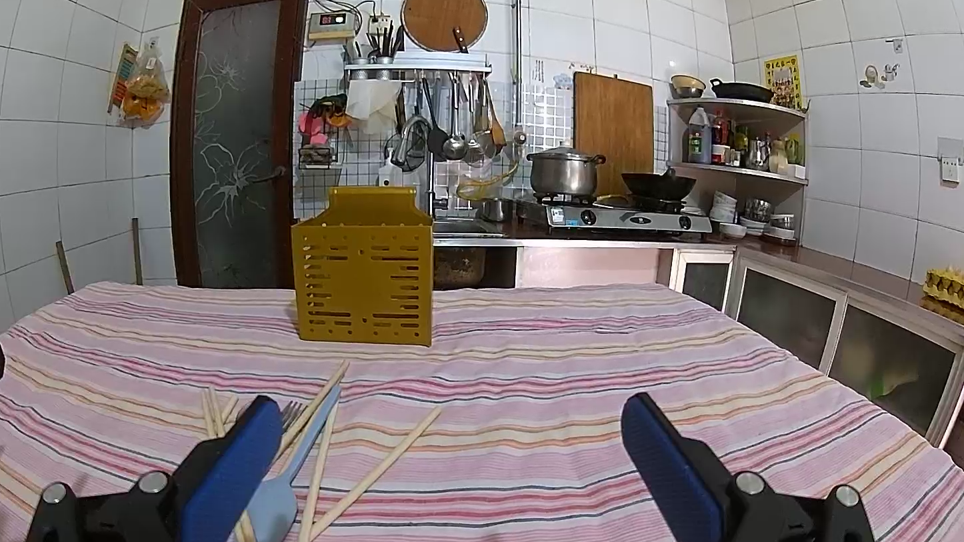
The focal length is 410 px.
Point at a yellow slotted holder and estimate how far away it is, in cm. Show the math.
Location: (361, 257)
Edges: (293, 266), (432, 266)
Size in pixels = 432 − 293 = 139 px
True size ≈ 15.2 cm
Distance = focal length × true size ÷ size in pixels = 410 × 15.2 ÷ 139 = 44.8 cm
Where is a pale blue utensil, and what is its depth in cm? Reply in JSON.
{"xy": [272, 507], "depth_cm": 19.2}
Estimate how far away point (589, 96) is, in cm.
167.6
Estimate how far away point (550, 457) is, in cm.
25.4
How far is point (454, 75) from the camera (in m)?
1.563
